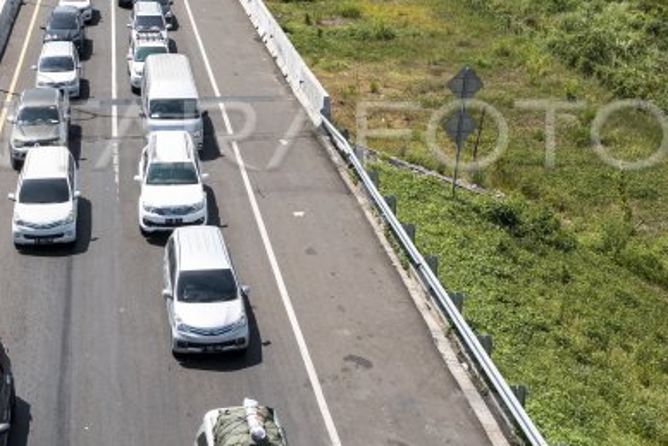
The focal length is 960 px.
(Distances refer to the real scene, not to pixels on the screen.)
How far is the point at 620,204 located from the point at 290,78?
11.3 metres

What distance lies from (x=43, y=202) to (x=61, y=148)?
218cm

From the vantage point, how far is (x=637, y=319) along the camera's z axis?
23.0 metres

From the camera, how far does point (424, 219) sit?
79.1ft

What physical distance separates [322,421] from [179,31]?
85.8 ft

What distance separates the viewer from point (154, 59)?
28176 millimetres

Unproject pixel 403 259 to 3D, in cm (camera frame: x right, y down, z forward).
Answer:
(145, 74, 2053)

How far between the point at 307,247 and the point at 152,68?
31.3ft

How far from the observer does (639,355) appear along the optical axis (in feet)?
70.2

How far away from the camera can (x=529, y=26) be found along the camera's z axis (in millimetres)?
49268

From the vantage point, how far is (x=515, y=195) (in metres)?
29.3

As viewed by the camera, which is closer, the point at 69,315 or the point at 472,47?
the point at 69,315

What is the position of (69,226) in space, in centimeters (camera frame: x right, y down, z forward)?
(-562, 8, 2003)

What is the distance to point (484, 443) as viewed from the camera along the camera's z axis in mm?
15114

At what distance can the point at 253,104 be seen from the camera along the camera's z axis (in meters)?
30.2

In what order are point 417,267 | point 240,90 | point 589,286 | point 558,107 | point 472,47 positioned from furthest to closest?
point 472,47
point 558,107
point 240,90
point 589,286
point 417,267

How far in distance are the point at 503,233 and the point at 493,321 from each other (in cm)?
519

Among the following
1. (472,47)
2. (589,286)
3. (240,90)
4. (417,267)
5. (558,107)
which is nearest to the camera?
(417,267)

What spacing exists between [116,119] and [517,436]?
1772 centimetres

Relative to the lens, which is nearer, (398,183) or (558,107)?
(398,183)

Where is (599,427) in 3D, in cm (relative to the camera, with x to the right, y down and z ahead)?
(453, 347, 1719)

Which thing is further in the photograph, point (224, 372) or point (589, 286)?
point (589, 286)

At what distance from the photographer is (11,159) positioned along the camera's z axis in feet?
80.4
